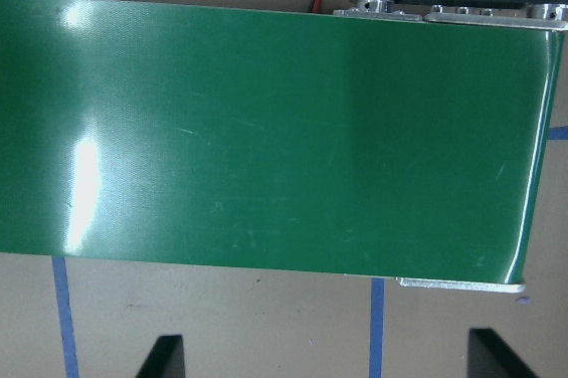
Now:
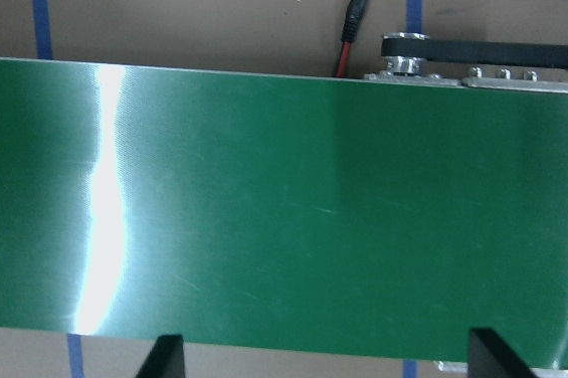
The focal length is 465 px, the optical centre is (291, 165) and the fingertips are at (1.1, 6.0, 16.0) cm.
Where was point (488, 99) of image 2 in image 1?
[447, 32]
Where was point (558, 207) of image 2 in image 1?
[511, 134]
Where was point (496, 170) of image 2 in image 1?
[454, 99]
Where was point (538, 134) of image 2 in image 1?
[492, 64]
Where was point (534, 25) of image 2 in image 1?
out of view
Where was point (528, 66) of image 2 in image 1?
[485, 4]
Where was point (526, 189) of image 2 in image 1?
[482, 117]
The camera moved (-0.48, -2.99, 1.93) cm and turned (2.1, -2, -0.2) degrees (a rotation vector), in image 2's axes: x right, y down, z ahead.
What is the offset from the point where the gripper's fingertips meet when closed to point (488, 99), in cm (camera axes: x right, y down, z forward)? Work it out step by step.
Match in image 1: (447, 32)
Lens distortion: small
Without the rotation = (447, 32) rotated by (-2.1, 2, 0.2) degrees = (464, 49)
Parallax in y = 49 - 99 = -50 px
Pixels from centre = 49 - 165 = -116 px
Depth = (focal length * move down - pixels from centre * move ahead) / parallax = (465 * (-2.99) - (-116) * 1.93) / (-50) = (-1390.35 - (-223.88)) / (-50) = -1166.47 / (-50) = 23.3 cm
Right of the camera = (x - centre x) * depth / focal length = (488 - 291) * 23.3 / 465 = 9.9 cm
Down from the camera = (y - centre y) * depth / focal length = (99 - 165) * 23.3 / 465 = -3.3 cm
Offset = (right, down, depth) - fingertips = (9.9, -3.3, 23.3) - (1.1, 6.0, 16.0) = (8.8, -9.3, 7.3) cm
If I closed now, would that point be between the fingertips? no
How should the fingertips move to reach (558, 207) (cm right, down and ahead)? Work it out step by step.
Match in image 1: (511, 134)
Lens distortion: small
Without the rotation = (511, 134) rotated by (-2.1, 2, 0.2) degrees = (531, 152)
Parallax in y = 152 - 207 = -55 px
Pixels from centre = 152 - 165 = -13 px
Depth = (focal length * move down - pixels from centre * move ahead) / parallax = (465 * (-2.99) - (-13) * 1.93) / (-55) = (-1390.35 - (-25.09)) / (-55) = -1365.26 / (-55) = 24.8 cm
Right of the camera = (x - centre x) * depth / focal length = (558 - 291) * 24.8 / 465 = 14.2 cm
Down from the camera = (y - centre y) * depth / focal length = (207 - 165) * 24.8 / 465 = 2.2 cm
Offset = (right, down, depth) - fingertips = (14.2, 2.2, 24.8) - (1.1, 6.0, 16.0) = (13.1, -3.8, 8.8) cm
If I closed now, would that point be between the fingertips? no
